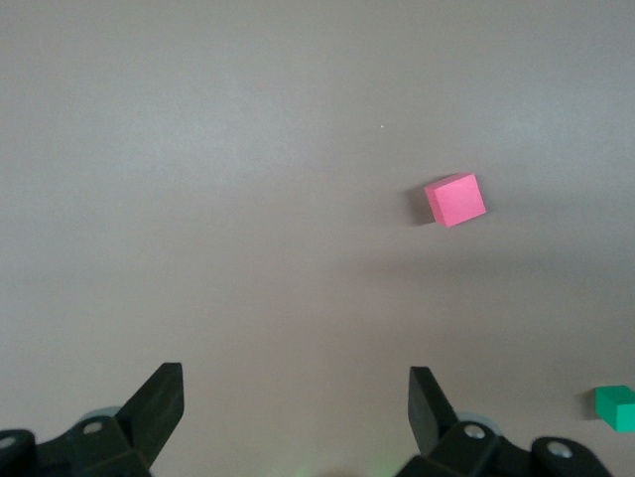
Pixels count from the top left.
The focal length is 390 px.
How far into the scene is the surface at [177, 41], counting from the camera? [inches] ~22.5 in.
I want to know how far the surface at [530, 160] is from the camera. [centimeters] ~58.7 cm.
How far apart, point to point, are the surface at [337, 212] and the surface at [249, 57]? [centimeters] ~26.8 cm.
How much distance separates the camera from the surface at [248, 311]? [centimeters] ~64.9 cm.
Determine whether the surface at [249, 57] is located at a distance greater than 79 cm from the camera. No.
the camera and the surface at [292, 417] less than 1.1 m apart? Yes.
